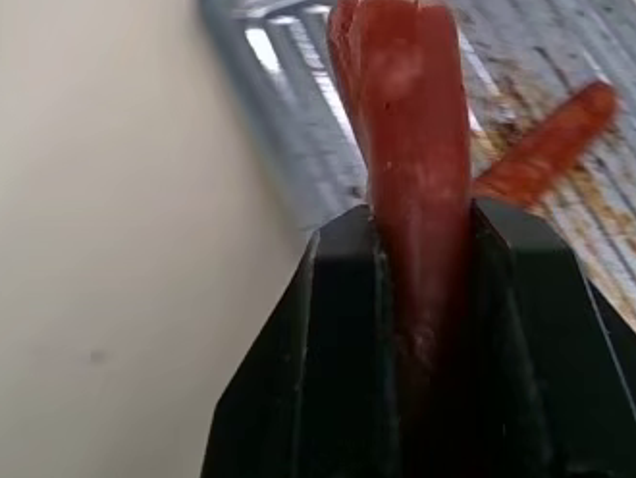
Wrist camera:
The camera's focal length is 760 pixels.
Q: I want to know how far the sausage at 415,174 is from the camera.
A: That's 8.7 cm.
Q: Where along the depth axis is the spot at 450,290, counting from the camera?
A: Roughly 8.4 cm.
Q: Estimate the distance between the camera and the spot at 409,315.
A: I'd estimate 8.2 cm.
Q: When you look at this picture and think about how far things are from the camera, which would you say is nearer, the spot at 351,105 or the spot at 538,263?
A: Pretty sure it's the spot at 538,263.
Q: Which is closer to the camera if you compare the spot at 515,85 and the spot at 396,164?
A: The spot at 396,164 is closer.
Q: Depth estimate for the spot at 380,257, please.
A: Somewhere near 8.0 cm.
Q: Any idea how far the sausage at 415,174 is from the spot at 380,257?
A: I get 1.3 cm.
